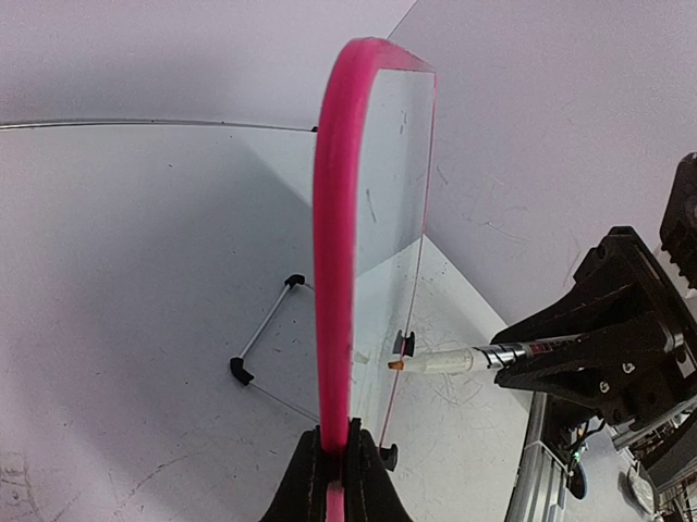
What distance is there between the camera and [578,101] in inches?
22.54

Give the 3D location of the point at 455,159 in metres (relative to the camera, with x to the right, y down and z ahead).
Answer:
(0.243, -0.198, 0.731)

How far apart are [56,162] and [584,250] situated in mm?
855

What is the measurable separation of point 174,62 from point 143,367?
43.3 cm

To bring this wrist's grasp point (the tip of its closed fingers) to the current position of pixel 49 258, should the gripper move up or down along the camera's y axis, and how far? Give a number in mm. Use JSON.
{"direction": "up", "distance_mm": 48}

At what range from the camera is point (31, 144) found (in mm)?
307

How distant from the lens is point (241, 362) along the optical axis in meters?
0.303

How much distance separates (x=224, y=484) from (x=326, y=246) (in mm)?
250

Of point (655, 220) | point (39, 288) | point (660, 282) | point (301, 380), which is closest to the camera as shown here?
point (660, 282)

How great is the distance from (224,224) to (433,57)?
59.3 cm

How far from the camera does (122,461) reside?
0.191 meters

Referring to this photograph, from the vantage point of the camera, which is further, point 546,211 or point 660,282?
point 546,211

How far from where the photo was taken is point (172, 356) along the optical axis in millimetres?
271

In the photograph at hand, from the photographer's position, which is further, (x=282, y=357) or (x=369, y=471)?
(x=282, y=357)

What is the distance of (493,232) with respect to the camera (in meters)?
0.714

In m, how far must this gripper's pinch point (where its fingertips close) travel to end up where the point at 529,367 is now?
0.093

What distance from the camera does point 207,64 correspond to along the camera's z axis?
502 millimetres

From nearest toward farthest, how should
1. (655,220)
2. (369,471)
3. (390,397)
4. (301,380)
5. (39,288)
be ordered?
1. (369,471)
2. (39,288)
3. (301,380)
4. (390,397)
5. (655,220)

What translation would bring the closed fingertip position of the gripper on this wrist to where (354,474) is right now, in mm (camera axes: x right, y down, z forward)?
(3, -5, -25)

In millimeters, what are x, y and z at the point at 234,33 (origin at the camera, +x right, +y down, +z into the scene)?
(-162, -343, 489)

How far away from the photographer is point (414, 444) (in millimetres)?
351

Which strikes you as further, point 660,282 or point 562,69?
point 562,69

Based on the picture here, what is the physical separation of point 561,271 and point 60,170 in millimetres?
829

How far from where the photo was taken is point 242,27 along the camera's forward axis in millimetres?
489

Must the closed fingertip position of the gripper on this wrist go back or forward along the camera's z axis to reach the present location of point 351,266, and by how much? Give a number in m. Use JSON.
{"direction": "back", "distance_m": 0.035}

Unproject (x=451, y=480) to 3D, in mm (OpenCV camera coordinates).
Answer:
(122, 246, 341)

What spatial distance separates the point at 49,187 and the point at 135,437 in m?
0.262
